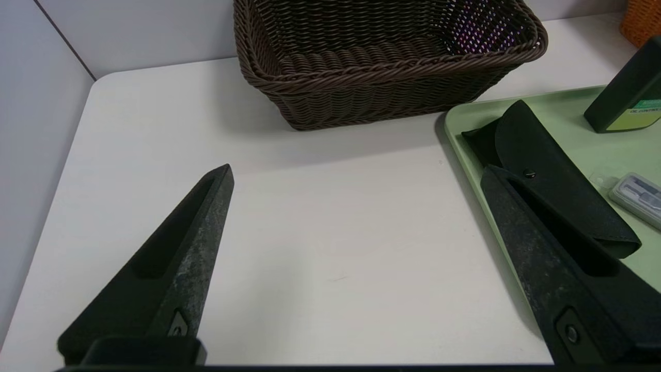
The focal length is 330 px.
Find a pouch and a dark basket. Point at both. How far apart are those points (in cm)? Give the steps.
Pouch: pixel (547, 170), depth ~ 30.4 cm
Dark basket: pixel (382, 67), depth ~ 29.6 cm
Difference in the image plane ~ 17.8 cm
Depth difference = 30.4 - 29.6 = 0.8 cm
Straight-line distance = sqrt(difference in the image plane**2 + depth difference**2) = sqrt(17.8**2 + 0.8**2) = 17.8 cm
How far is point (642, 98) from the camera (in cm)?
32.7
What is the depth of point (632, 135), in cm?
36.9
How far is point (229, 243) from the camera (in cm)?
31.2
